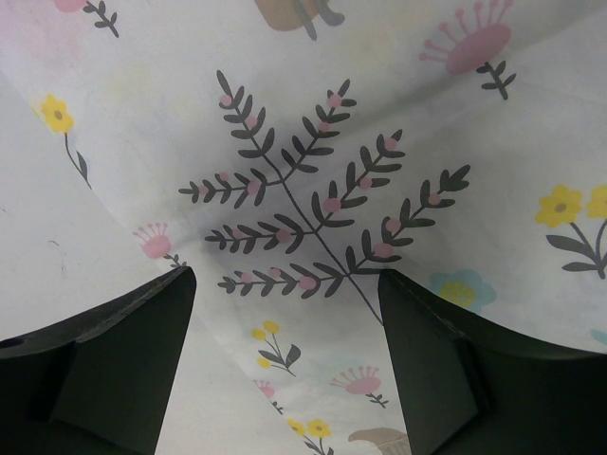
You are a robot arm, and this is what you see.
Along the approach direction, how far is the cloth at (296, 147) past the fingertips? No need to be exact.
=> The cloth at (296, 147) is 24 millimeters ahead.
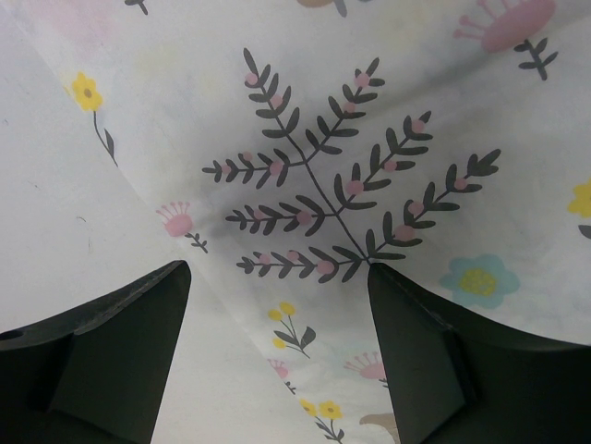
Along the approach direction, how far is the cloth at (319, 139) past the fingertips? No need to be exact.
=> The cloth at (319, 139) is 24 millimeters ahead.
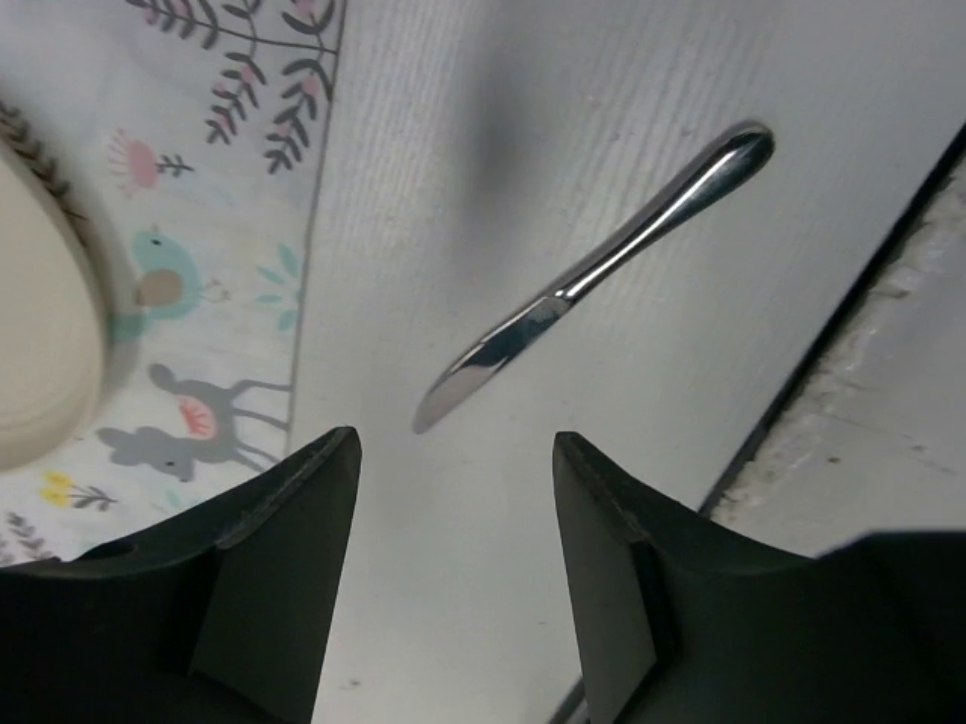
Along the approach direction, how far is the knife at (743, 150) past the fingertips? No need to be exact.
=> The knife is 108 millimeters ahead.
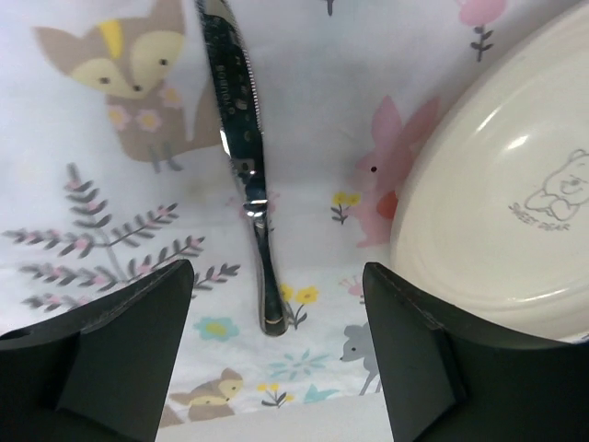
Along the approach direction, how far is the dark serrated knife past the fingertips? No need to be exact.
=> The dark serrated knife is 44 millimeters ahead.
